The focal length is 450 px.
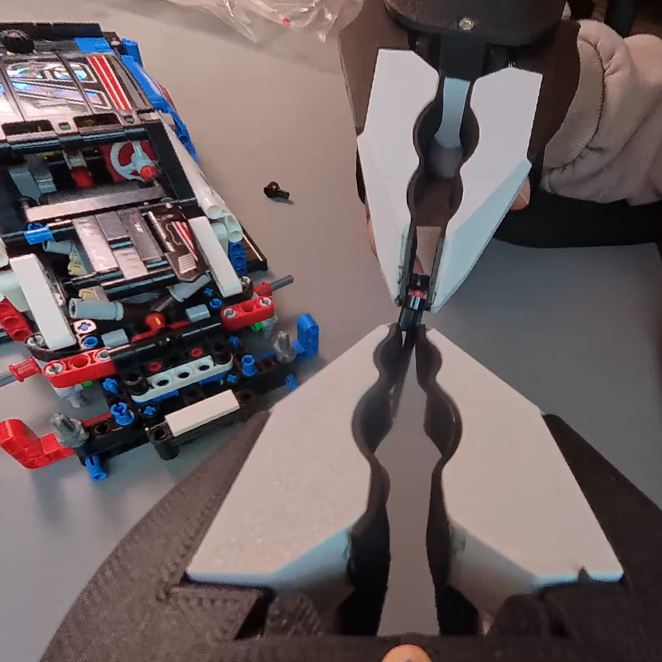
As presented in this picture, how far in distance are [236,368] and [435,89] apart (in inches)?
5.39

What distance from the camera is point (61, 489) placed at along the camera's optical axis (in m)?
0.182

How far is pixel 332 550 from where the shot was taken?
0.217ft

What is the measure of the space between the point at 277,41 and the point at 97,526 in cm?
44.6

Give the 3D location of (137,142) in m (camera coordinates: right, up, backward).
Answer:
(-0.082, 0.083, -0.230)

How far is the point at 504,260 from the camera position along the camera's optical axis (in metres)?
0.284

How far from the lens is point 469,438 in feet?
0.273

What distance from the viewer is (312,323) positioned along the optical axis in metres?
0.209

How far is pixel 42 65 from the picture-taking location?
0.238m

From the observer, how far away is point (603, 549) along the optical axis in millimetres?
59

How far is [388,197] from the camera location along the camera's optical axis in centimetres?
15.8

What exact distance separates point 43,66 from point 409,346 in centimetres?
21.4

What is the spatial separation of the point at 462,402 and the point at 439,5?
0.168 meters

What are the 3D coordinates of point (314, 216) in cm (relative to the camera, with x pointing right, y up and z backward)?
(-0.5, 7.1, -29.8)

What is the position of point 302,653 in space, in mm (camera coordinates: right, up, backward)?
(-3, -38, -50)

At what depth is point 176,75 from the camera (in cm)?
39.9
